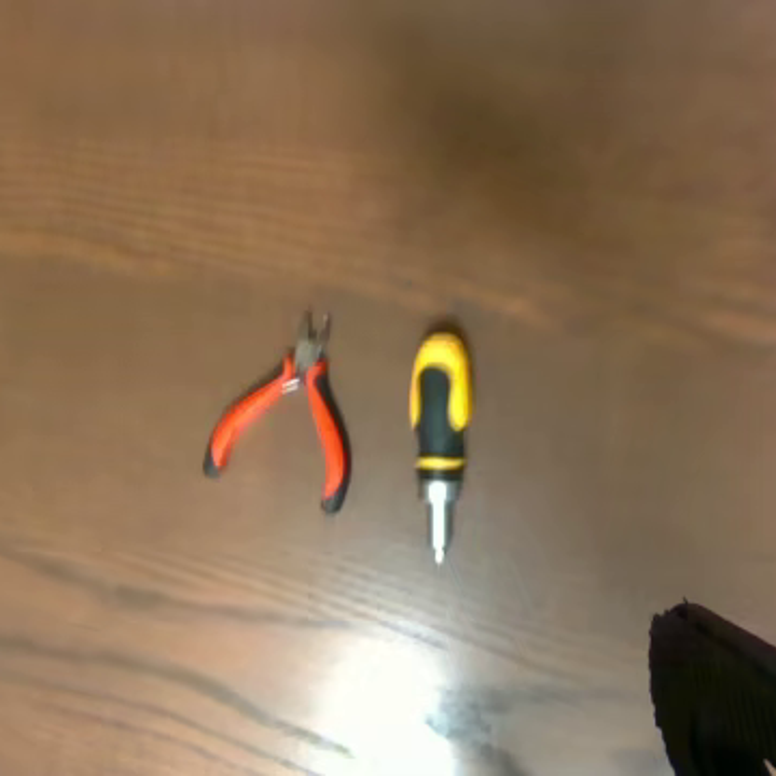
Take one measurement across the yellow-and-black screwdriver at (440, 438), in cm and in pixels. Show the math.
Physical span ≈ 12.2 cm
Endpoints: (440, 333), (440, 561)
Span in the image = 561 − 333 = 228 px
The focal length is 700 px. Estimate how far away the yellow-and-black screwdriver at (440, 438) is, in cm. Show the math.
Depth = focal length × physical span ÷ span in the image = 700 × 12.2 ÷ 228 = 37.5 cm
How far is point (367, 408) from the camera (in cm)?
39.1
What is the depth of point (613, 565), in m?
0.359
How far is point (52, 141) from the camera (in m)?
0.443
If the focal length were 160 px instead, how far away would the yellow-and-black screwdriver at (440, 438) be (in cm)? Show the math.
Depth = focal length × physical span ÷ span in the image = 160 × 12.2 ÷ 228 = 8.6 cm
